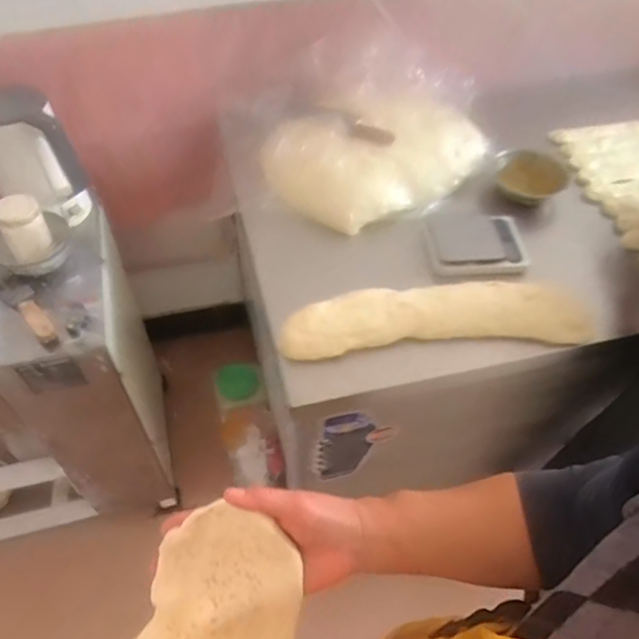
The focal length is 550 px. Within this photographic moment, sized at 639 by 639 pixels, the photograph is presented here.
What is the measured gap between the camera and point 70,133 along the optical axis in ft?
4.238

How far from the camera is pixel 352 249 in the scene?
3.690ft

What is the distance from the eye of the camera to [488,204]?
3.856 feet

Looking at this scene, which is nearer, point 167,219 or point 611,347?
point 611,347

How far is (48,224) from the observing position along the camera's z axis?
3.357 feet

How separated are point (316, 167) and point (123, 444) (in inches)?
28.79

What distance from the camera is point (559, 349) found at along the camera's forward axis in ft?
2.898

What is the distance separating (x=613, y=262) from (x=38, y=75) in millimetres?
1221

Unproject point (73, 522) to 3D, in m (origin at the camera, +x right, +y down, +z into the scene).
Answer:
(-0.666, 0.549, 1.487)

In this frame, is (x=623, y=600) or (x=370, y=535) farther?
(x=370, y=535)

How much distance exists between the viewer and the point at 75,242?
3.424ft

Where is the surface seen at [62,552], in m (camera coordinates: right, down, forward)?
(-0.738, 0.669, 1.579)

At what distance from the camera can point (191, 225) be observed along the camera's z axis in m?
1.502

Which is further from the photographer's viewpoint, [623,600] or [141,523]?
[141,523]

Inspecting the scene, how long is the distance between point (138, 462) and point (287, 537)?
94.2 cm

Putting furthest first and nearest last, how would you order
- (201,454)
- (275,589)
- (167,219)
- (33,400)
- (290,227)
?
(201,454) > (167,219) > (290,227) > (33,400) > (275,589)

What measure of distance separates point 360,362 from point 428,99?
710 millimetres

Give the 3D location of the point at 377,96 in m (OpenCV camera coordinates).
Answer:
(0.135, -0.518, 1.274)

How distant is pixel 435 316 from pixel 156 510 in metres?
1.029

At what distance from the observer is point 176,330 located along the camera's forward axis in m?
1.605

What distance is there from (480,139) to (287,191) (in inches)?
16.02

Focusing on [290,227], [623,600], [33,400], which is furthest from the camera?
[290,227]

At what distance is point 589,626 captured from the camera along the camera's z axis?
0.884ft
